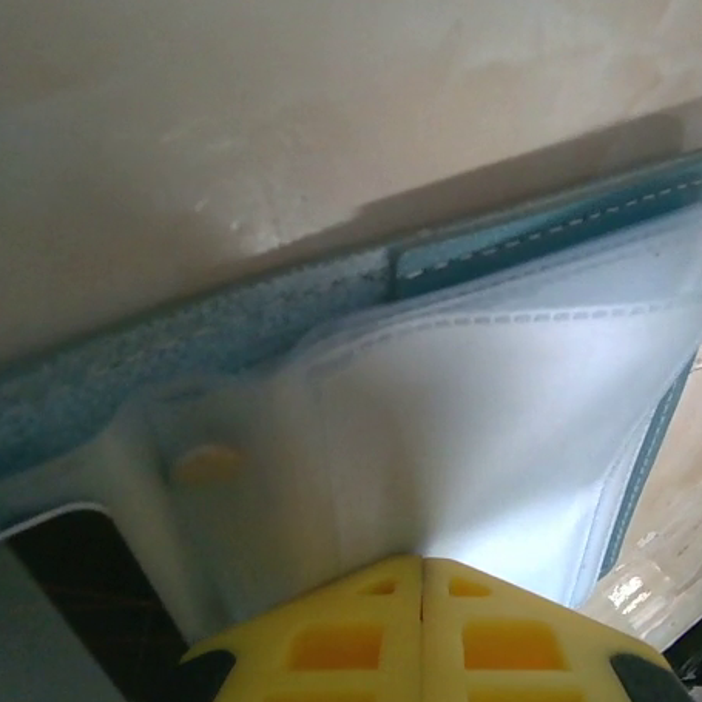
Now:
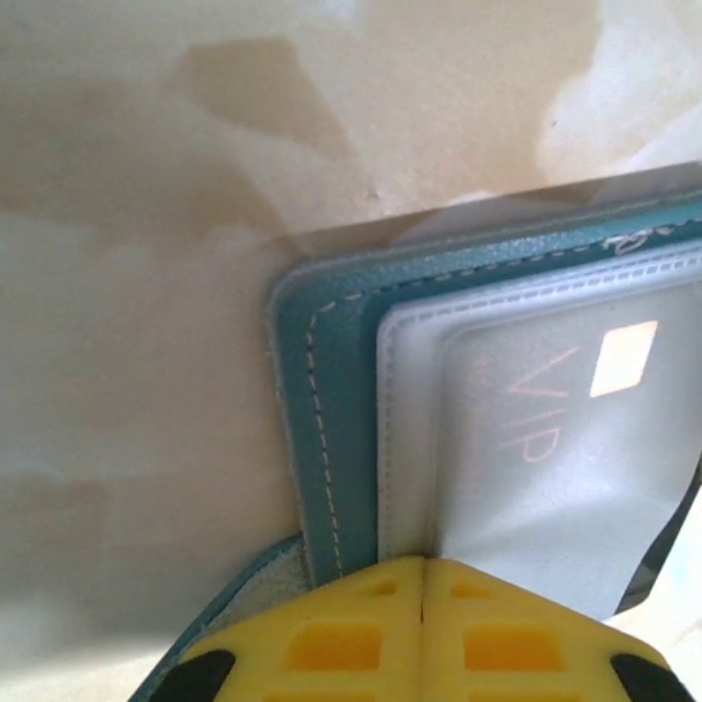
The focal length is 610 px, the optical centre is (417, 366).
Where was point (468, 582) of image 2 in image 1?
on the gripper
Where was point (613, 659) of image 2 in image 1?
on the gripper
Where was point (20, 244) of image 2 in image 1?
out of view
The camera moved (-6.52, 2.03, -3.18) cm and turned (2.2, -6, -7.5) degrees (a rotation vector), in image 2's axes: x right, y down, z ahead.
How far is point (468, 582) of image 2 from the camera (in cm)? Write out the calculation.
Same point in image 1: it moves with the camera, so can't triangulate
Depth by eye ≈ 8.1 cm
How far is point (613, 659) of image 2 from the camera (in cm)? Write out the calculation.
Same point in image 1: it moves with the camera, so can't triangulate
Depth by eye ≈ 6.3 cm
